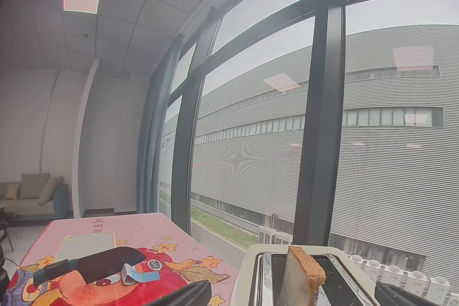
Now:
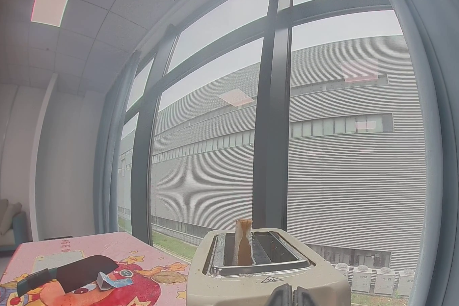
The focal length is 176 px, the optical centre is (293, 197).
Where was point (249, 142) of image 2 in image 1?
[292, 128]
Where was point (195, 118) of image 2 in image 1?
[239, 101]
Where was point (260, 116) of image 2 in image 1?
[312, 101]
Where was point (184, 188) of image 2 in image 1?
[224, 173]
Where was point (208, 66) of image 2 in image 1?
[253, 47]
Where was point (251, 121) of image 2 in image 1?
[298, 107]
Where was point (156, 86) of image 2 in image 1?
[199, 70]
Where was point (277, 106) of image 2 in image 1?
[331, 91]
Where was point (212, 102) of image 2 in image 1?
[257, 85]
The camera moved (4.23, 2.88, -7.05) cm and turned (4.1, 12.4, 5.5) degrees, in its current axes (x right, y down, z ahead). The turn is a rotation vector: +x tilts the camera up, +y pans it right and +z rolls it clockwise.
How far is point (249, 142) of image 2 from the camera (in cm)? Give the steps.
In image 1: (292, 128)
Lens distortion: small
Without the rotation = (292, 128) rotated by (-4.1, -12.4, -5.5) degrees = (248, 143)
Parallax in x = 248 − 249 = -1 px, too small to triangulate
Depth by eye ≈ 84.1 cm
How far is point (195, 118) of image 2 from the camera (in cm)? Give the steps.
In image 1: (239, 101)
Lens distortion: too large to triangulate
Depth by eye ≈ 104.1 cm
